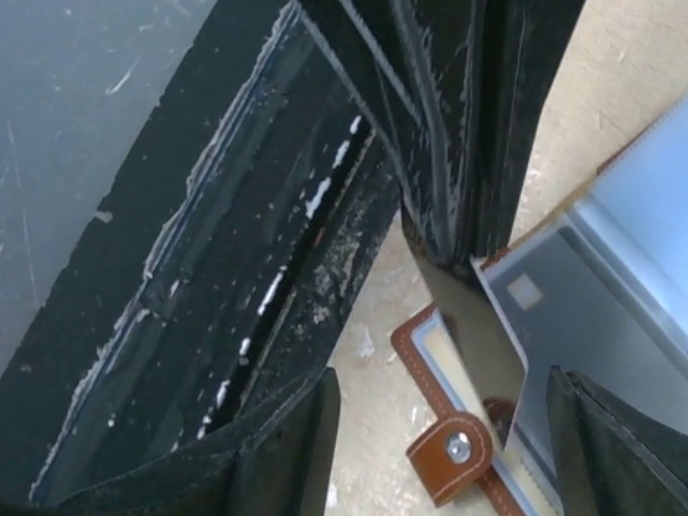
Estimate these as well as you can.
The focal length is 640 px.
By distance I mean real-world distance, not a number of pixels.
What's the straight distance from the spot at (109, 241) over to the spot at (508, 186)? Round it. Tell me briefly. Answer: Looks like 23 cm.
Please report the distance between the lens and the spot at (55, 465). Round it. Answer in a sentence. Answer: The spot at (55, 465) sits about 29 cm away.
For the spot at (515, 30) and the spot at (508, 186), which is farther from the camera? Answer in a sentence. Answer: I'd go with the spot at (508, 186).
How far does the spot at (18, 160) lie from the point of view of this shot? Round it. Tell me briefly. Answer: Somewhere near 37 cm.
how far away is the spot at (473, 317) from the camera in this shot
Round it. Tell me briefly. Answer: About 14 cm.
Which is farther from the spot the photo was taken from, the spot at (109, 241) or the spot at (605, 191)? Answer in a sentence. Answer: I'd go with the spot at (109, 241).
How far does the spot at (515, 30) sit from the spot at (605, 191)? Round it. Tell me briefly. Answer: About 12 cm apart.
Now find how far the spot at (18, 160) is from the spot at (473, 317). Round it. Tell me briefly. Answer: Around 31 cm.
